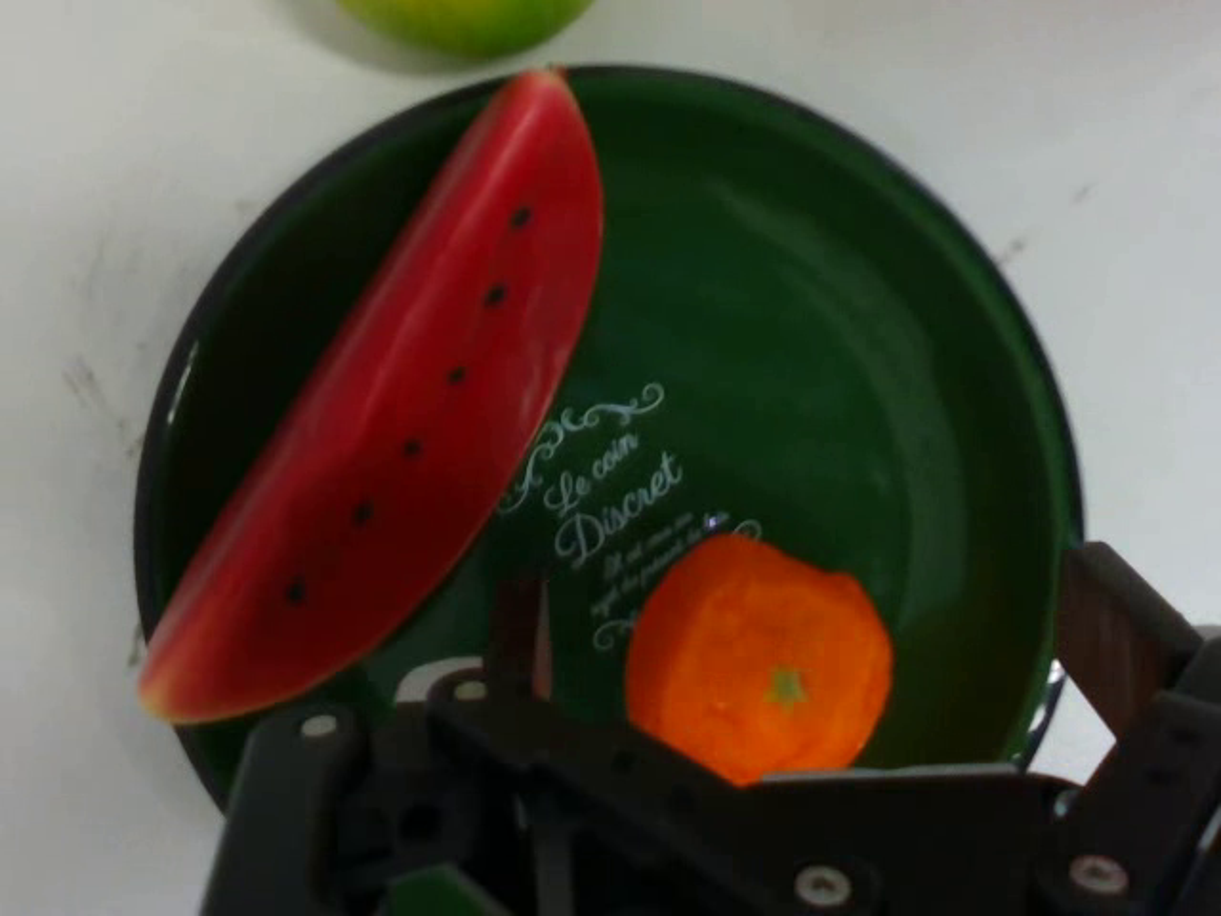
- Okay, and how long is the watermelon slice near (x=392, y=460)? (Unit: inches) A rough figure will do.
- A ruler laid along the watermelon slice near (x=392, y=460) would read about 6 inches.
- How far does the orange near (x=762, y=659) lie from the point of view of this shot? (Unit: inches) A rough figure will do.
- The orange near (x=762, y=659) sits 10 inches from the camera.
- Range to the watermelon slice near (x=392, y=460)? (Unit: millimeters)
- The watermelon slice near (x=392, y=460) has a depth from the camera of 246 millimeters.
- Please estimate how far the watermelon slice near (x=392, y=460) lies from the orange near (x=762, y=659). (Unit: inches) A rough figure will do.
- Measured in 3D, the distance from the watermelon slice near (x=392, y=460) to the orange near (x=762, y=659) is 4 inches.
